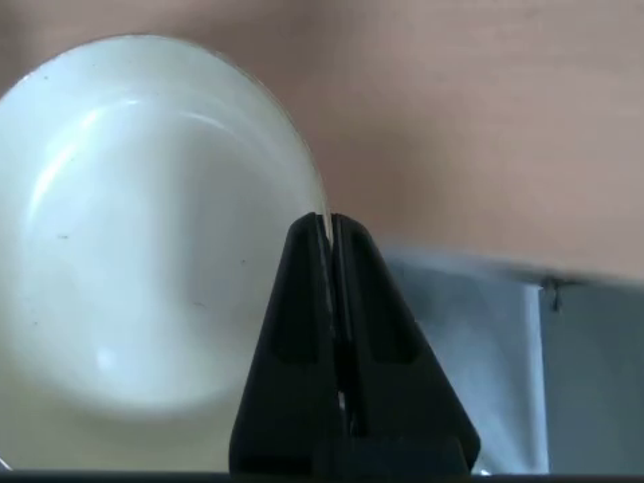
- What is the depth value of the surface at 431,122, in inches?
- Roughly 9.2 in.
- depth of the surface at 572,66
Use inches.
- Roughly 8.7 in.
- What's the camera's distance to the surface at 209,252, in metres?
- Roughly 0.178 m.
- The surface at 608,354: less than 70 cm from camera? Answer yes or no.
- Yes.
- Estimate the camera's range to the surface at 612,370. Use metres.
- Roughly 0.450 m.
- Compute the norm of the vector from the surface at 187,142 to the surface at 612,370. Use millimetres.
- Roughly 469 mm.
